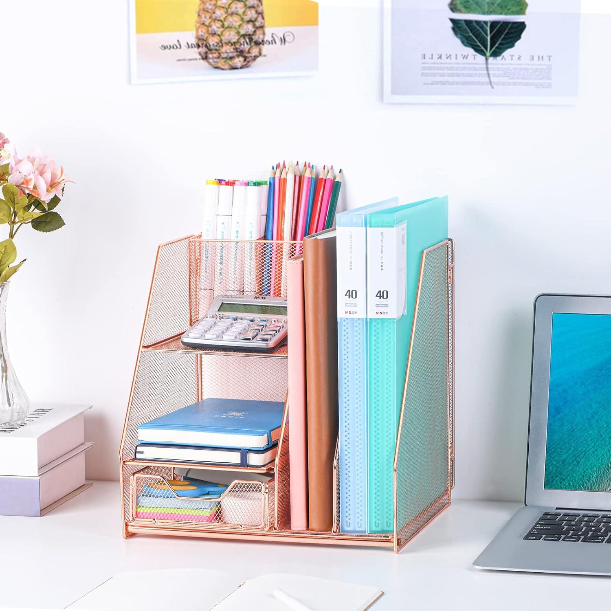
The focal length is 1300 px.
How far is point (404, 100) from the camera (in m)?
1.341
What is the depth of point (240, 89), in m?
1.377
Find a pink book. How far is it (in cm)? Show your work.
Position in the image: (297, 393)
Endpoints: (295, 258), (299, 529)
Size in the image = √((299 − 295)² + (529 − 258)²) = 271 px
Actual size ≈ 25.2 cm
Depth = focal length × actual size ÷ size in the image = 1300 × 25.2 ÷ 271 = 120.9 cm
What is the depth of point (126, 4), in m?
1.385
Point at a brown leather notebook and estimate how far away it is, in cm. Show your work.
Position in the image: (320, 376)
Endpoints: (320, 231), (320, 530)
Size in the image = 530 − 231 = 299 px
Actual size ≈ 27.6 cm
Depth = focal length × actual size ÷ size in the image = 1300 × 27.6 ÷ 299 = 120.0 cm
